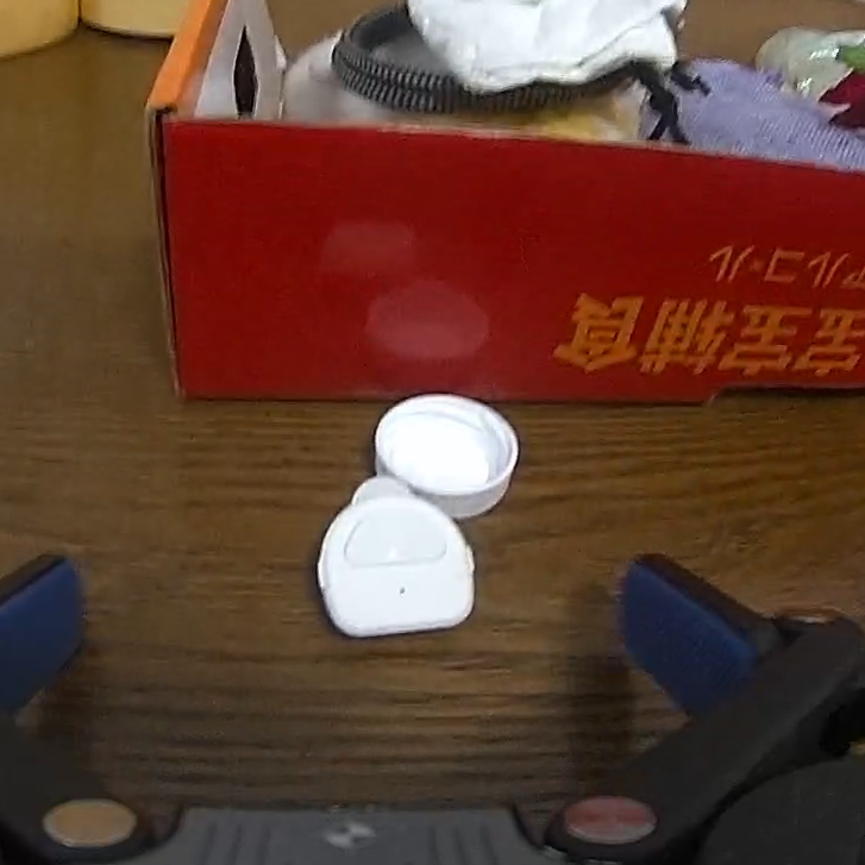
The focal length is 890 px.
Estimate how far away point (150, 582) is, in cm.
16.2
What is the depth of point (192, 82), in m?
0.181
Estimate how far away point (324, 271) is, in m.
0.180
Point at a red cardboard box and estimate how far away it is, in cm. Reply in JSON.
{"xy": [657, 277], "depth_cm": 18.3}
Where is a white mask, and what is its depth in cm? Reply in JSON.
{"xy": [538, 10], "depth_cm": 22.2}
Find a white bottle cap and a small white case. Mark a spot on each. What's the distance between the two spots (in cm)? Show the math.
White bottle cap: pixel (445, 452), depth: about 18.1 cm
Small white case: pixel (392, 583), depth: about 15.0 cm
Gap across the image: about 2.3 cm
Depth gap = 18.1 - 15.0 = 3.1 cm
Distance = sqrt(gap across the image^2 + depth gap^2) = sqrt(2.3^2 + 3.1^2) = 3.9 cm
